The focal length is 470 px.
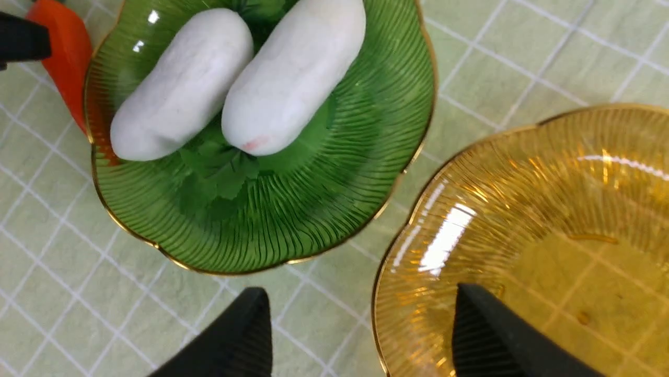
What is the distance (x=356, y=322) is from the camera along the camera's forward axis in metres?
0.317

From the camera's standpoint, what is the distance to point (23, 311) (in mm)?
383

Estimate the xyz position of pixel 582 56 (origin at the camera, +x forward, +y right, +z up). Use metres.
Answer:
(0.304, 0.152, 0.089)

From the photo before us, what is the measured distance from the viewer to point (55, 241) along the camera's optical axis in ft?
1.256

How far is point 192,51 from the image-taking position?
307 millimetres

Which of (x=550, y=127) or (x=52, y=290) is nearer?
(x=550, y=127)

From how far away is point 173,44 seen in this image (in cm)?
31.5

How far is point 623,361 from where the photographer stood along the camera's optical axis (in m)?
0.283

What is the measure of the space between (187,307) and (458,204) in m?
0.208

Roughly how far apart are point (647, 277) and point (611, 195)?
0.178 ft

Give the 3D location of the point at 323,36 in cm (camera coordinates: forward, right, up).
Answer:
(27.8, -1.2, 9.4)

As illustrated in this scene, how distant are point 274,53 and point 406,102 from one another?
3.39 inches

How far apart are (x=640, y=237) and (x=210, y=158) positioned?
292 mm

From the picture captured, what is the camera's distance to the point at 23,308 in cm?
38.3

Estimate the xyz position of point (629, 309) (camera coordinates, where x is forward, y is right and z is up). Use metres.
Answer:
(0.285, 0.170, -0.067)

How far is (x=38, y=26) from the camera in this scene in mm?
329

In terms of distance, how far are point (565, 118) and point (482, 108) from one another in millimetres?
60

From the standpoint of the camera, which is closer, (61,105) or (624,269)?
(624,269)

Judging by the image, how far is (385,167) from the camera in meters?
0.296

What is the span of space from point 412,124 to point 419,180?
47 mm

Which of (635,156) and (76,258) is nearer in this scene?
(635,156)
